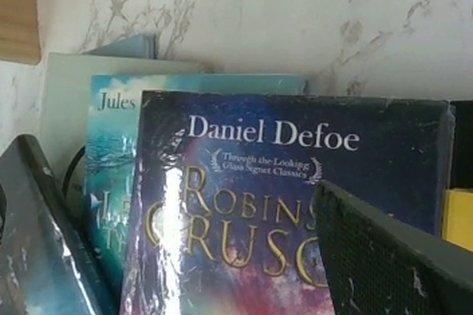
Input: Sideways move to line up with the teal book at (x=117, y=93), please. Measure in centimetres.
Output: 2.7 cm left
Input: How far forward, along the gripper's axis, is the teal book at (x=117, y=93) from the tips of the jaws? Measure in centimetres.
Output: 15.6 cm
